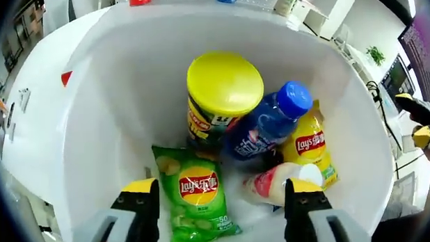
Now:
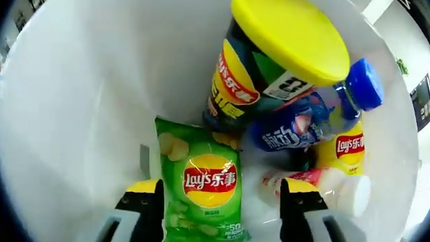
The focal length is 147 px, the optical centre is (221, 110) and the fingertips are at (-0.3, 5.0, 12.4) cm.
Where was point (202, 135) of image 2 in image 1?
[188, 154]
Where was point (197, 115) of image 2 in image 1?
[183, 139]
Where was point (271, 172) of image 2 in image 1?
[248, 176]
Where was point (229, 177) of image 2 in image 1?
[211, 181]
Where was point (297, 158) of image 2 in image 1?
[268, 162]
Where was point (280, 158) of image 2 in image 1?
[256, 164]
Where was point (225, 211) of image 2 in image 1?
[212, 206]
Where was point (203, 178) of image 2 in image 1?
[192, 184]
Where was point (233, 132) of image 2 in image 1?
[209, 149]
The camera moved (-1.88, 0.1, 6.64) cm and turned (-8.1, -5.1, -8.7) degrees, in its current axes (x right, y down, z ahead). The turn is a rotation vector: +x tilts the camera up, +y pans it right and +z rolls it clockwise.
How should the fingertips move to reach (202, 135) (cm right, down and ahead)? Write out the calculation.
In image 1: (188, 154)
Lens distortion: small
Without the rotation = (188, 154) rotated by (8.1, 5.1, 8.7) degrees = (198, 127)
Shift in y = 127 - 135 = -8 px, too small to triangulate
Depth by eye ≈ 17.9 cm
Right of the camera = (x - centre x) × depth / focal length = (202 - 221) × 17.9 / 147 = -2.3 cm
Down from the camera = (y - centre y) × depth / focal length = (135 - 110) × 17.9 / 147 = 3.0 cm
From the fingertips = (right, down, depth) - fingertips = (-2.3, 3.0, 17.9) - (-0.3, 5.0, 12.4) = (-2.0, -2.0, 5.5) cm
If I closed now, would that point be between the fingertips? no
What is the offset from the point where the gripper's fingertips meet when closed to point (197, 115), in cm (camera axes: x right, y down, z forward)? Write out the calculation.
In image 1: (183, 139)
Lens distortion: small
Without the rotation = (183, 139) rotated by (8.1, 5.1, 8.7) degrees = (195, 113)
Shift in x = 195 - 197 = -2 px, too small to triangulate
Depth by eye ≈ 23.2 cm
Right of the camera = (x - centre x) × depth / focal length = (197 - 221) × 23.2 / 147 = -3.8 cm
Down from the camera = (y - centre y) × depth / focal length = (115 - 110) × 23.2 / 147 = 0.8 cm
From the fingertips = (right, down, depth) - fingertips = (-3.8, 0.8, 23.2) - (-0.3, 5.0, 12.4) = (-3.5, -4.2, 10.8) cm
If I closed now, would that point be between the fingertips? no
